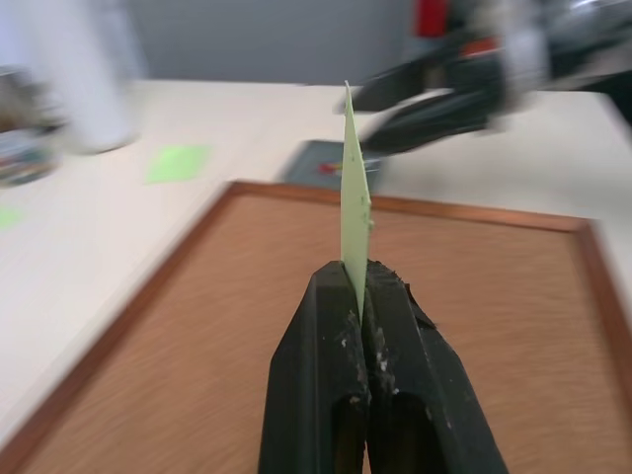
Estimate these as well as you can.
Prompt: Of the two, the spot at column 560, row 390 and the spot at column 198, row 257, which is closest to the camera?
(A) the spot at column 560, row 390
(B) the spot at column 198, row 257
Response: A

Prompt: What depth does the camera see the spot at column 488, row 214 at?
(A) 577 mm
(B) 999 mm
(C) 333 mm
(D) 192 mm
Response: C

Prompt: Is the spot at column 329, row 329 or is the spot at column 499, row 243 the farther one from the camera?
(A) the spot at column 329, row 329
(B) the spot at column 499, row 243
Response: B

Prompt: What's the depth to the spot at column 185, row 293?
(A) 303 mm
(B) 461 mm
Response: A

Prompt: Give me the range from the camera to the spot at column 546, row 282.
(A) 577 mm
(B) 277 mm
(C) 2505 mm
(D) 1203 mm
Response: B

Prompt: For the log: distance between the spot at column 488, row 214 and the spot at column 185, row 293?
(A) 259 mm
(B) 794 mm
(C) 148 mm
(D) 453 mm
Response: A

